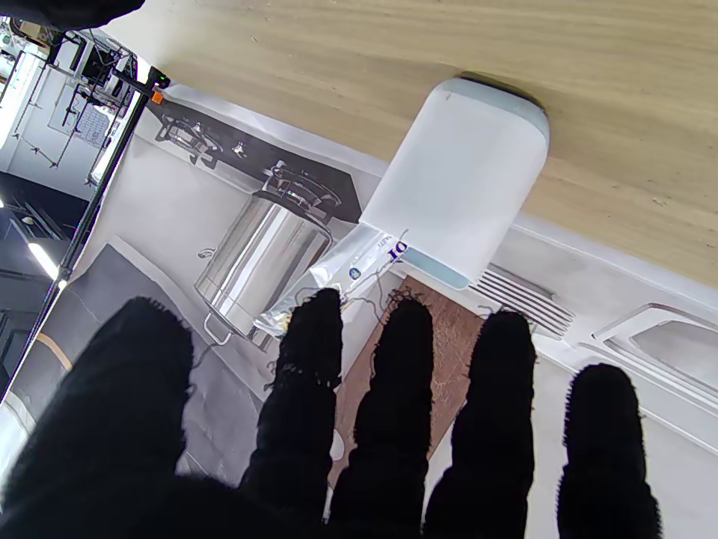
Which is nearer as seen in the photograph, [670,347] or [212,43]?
[670,347]

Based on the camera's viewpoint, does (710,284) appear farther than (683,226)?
Yes

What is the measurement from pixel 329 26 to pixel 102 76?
17.376ft

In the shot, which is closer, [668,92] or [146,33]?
[668,92]

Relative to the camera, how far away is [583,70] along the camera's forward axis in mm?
205

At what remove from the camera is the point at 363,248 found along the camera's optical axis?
0.28 meters

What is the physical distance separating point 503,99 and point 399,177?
3.12 inches

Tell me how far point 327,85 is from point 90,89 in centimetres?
520.3

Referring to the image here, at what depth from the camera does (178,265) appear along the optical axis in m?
0.88

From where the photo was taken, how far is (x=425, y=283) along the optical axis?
0.60m

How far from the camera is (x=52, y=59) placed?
424.8 cm

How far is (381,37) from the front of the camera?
0.922ft

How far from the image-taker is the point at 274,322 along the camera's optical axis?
301mm

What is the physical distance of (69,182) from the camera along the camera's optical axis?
15.467ft

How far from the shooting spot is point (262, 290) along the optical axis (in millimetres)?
721

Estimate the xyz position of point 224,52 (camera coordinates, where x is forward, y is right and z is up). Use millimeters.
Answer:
(526, -169, 272)

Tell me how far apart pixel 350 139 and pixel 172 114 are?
591 mm

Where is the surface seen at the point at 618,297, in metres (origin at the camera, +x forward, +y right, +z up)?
(0.462, 0.297, -0.033)

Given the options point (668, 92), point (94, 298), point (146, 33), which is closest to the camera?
point (668, 92)

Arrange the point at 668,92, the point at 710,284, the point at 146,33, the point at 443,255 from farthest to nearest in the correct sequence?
1. the point at 146,33
2. the point at 710,284
3. the point at 443,255
4. the point at 668,92

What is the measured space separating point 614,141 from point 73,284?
121.2 centimetres

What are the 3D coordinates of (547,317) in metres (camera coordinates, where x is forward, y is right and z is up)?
(0.497, 0.231, -0.059)

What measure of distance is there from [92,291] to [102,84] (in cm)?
451.9
